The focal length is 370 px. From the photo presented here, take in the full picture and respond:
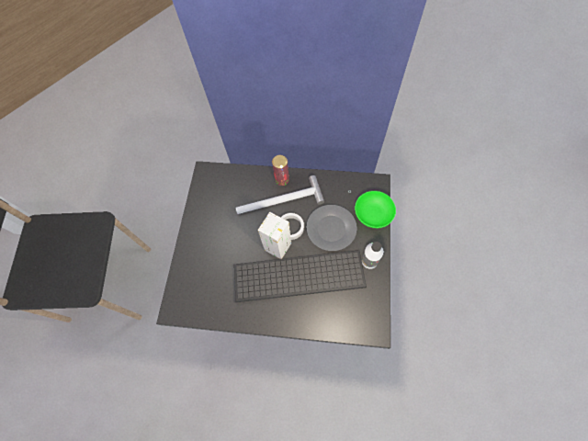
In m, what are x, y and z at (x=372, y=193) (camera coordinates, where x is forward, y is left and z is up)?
(1.340, -0.283, 0.098)

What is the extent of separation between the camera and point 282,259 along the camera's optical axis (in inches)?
50.08

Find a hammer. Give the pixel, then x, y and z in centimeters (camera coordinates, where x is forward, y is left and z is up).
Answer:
(286, 197), at (135.6, 2.8, 8.2)

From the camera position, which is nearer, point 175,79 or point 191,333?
point 191,333

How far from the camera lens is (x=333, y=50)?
1280mm

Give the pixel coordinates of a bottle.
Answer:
(372, 254)

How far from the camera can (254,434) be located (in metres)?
1.737

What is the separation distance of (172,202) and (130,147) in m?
0.528

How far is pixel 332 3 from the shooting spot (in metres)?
1.124

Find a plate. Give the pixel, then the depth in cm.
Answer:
(332,227), 132.4 cm

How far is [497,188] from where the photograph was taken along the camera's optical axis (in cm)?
220.4

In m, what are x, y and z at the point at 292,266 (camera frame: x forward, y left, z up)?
(1.260, 0.005, -0.157)

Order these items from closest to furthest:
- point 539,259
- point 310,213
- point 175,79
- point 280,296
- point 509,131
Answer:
point 280,296, point 310,213, point 539,259, point 509,131, point 175,79

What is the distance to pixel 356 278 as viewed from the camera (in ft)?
4.042

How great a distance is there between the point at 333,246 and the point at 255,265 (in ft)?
0.904

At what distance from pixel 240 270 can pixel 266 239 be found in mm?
176

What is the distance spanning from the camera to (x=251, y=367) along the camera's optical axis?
6.084 ft

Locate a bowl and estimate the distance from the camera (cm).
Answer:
[375, 209], 134.5 cm

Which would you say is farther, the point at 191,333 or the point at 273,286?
the point at 191,333

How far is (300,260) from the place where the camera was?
126.5cm

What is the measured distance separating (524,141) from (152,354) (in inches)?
98.50
